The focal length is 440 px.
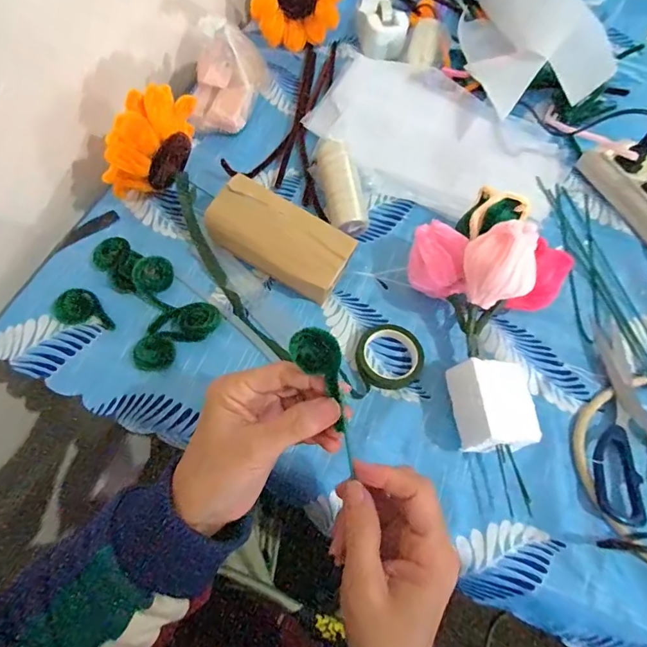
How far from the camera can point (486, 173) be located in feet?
1.674

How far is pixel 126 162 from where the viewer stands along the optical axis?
1.253 ft

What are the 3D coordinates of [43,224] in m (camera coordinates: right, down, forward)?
(-0.289, -0.102, 0.430)

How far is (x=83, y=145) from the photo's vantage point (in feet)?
1.444

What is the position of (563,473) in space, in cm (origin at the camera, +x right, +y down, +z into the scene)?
(18.8, 11.8, 36.4)

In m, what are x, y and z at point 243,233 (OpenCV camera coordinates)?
(-0.076, -0.085, 0.408)

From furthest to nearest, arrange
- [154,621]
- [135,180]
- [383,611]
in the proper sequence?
[135,180]
[154,621]
[383,611]

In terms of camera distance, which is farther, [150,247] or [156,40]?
[156,40]

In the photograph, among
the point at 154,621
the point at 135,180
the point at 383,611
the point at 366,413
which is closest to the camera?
the point at 383,611

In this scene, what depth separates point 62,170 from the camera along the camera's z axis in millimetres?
426

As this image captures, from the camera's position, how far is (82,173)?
454 mm

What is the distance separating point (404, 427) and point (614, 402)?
0.184 meters

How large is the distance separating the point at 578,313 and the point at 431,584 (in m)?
0.320

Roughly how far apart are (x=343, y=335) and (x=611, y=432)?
23.4cm

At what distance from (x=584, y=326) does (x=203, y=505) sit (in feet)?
1.255

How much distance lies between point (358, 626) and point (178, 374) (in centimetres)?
23.0

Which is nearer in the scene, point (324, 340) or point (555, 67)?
point (324, 340)

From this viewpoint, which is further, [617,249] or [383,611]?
[617,249]

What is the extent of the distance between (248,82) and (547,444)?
46.7 centimetres

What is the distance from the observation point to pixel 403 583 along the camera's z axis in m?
0.233

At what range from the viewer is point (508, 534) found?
0.343 m

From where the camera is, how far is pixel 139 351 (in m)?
0.371

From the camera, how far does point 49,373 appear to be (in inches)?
14.21
